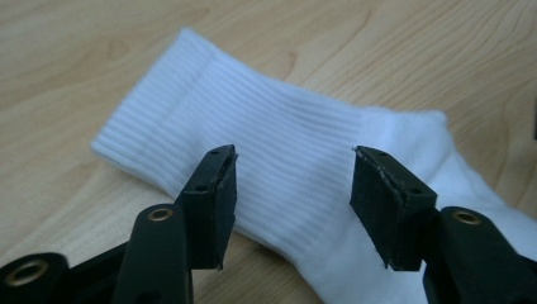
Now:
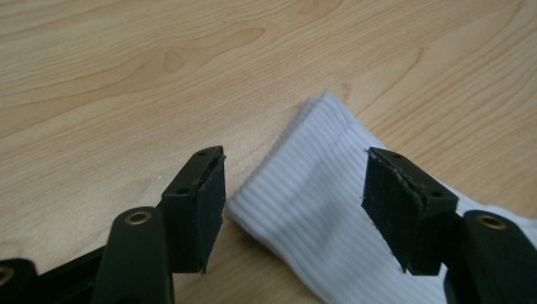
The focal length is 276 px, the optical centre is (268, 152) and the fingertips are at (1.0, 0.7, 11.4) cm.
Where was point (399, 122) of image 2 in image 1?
[348, 82]
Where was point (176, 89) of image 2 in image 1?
[121, 75]
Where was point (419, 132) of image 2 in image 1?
[369, 90]
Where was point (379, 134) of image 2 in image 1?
[328, 96]
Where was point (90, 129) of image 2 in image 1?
[34, 121]
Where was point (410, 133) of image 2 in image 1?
[360, 92]
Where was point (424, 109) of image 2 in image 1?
[374, 68]
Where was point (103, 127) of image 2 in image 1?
[47, 117]
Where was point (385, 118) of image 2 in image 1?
[333, 80]
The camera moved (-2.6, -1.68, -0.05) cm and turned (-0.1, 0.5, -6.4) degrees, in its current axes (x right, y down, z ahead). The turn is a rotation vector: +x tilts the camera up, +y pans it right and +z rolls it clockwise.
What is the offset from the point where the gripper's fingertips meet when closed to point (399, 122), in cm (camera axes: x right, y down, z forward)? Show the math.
Match in image 1: (348, 82)
Lens distortion: small
With the camera's turn undone = (348, 82) rotated by (0.1, -0.5, 6.4) degrees = (353, 91)
Parallax in x = 353 - 399 = -46 px
Pixels from centre = 353 - 268 = 85 px
Depth = (focal length * move right - pixels from centre * move ahead) / parallax = (276 * (-2.6) - 85 * (-0.05)) / (-46) = (-717.6 - (-4.25)) / (-46) = -713.35 / (-46) = 15.5 cm
Right of the camera = (x - centre x) * depth / focal length = (399 - 268) * 15.5 / 276 = 7.4 cm
Down from the camera = (y - centre y) * depth / focal length = (122 - 152) * 15.5 / 276 = -1.7 cm
Offset = (right, down, depth) - fingertips = (7.4, -1.7, 15.5) - (1.0, 0.7, 11.4) = (6.4, -2.4, 4.1) cm
Is that point where the fingertips would close? no
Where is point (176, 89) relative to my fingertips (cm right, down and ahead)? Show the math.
Match in image 1: (121, 75)
Lens distortion: small
With the camera's turn undone = (121, 75) rotated by (0.1, -0.5, 6.4) degrees = (127, 58)
Parallax in x = 127 - 176 = -49 px
Pixels from centre = 127 - 268 = -141 px
Depth = (focal length * move right - pixels from centre * move ahead) / parallax = (276 * (-2.6) - (-141) * (-0.05)) / (-49) = (-717.6 - 7.05) / (-49) = -724.65 / (-49) = 14.8 cm
Right of the camera = (x - centre x) * depth / focal length = (176 - 268) * 14.8 / 276 = -4.9 cm
Down from the camera = (y - centre y) * depth / focal length = (89 - 152) * 14.8 / 276 = -3.4 cm
Offset = (right, down, depth) - fingertips = (-4.9, -3.4, 14.8) - (1.0, 0.7, 11.4) = (-5.9, -4.1, 3.4) cm
Is that point where the fingertips would close? no
